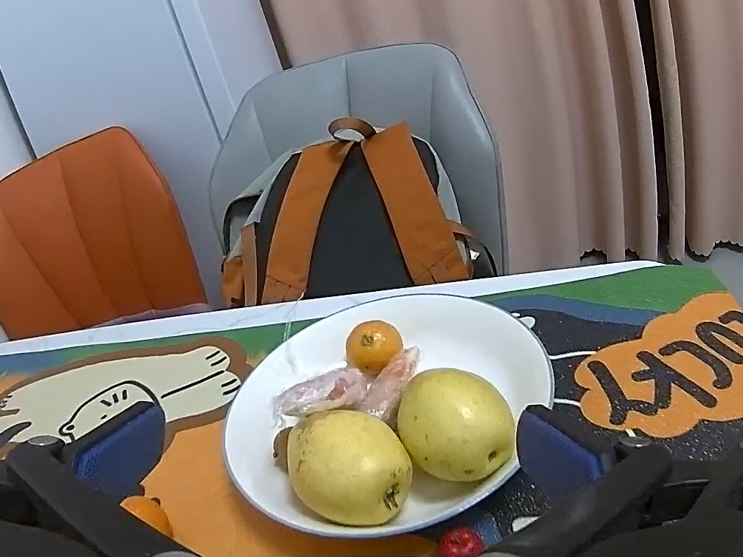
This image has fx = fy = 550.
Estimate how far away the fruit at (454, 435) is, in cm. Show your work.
True span ≈ 5.7 cm
Endpoints: (444, 479), (469, 372)
Span in pixels = √((469 - 444)² + (479 - 372)²) = 110 px
Depth = focal length · true span / span in pixels = 550 · 5.7 / 110 = 28.5 cm
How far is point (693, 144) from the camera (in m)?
1.298
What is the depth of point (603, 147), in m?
1.371
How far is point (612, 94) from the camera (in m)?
1.289
